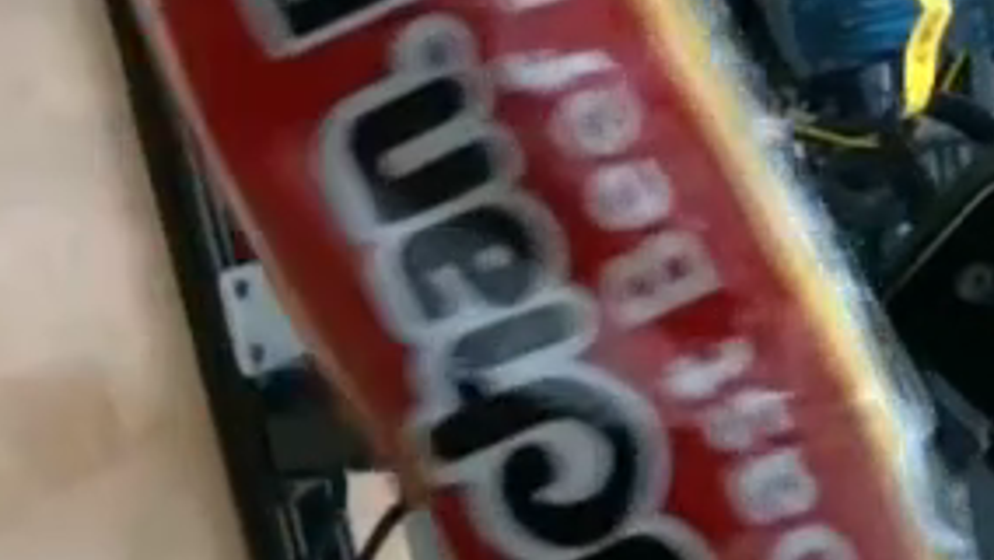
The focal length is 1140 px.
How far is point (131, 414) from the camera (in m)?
0.483
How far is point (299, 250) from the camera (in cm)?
7.0
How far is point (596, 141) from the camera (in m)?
0.069
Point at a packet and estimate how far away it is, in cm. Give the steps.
Position in the image: (572, 295)
Edges: (414, 491), (852, 278)
Size in the image = √((852 - 414)² + (491 - 278)²) = 487 px
Actual size ≈ 3.0 cm
Depth = focal length · actual size / size in the image = 1140 · 3.0 / 487 = 7.0 cm
